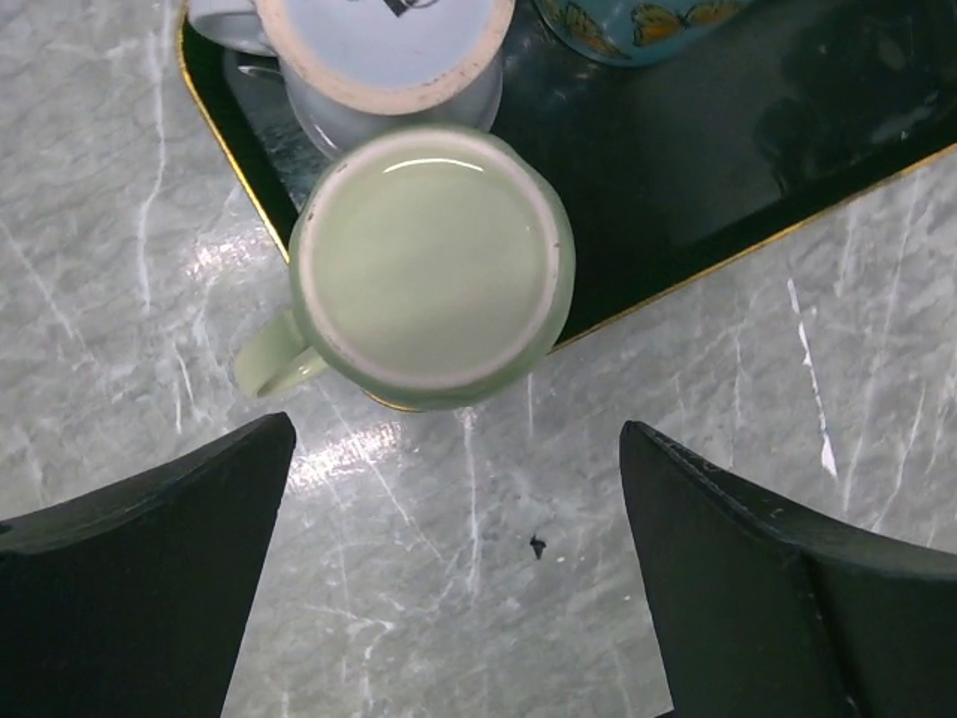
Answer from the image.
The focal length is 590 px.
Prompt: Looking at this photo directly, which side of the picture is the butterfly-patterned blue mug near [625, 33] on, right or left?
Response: Right.

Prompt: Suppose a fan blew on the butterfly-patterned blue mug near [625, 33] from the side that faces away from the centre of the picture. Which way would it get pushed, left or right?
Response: Left.

